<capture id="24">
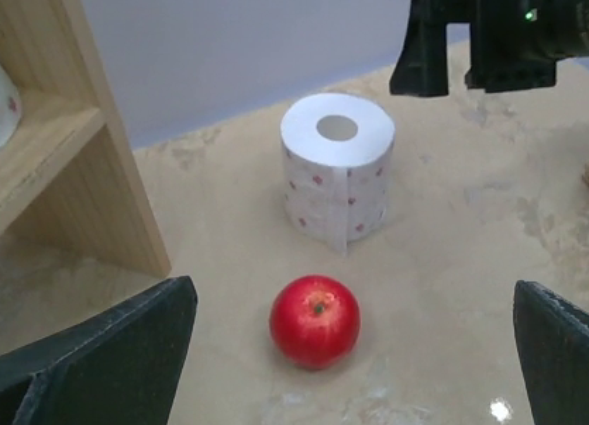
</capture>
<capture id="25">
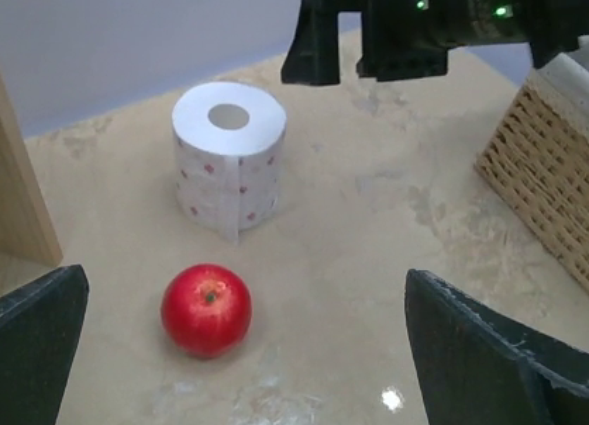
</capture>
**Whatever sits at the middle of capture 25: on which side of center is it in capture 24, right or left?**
right

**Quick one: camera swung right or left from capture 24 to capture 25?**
right

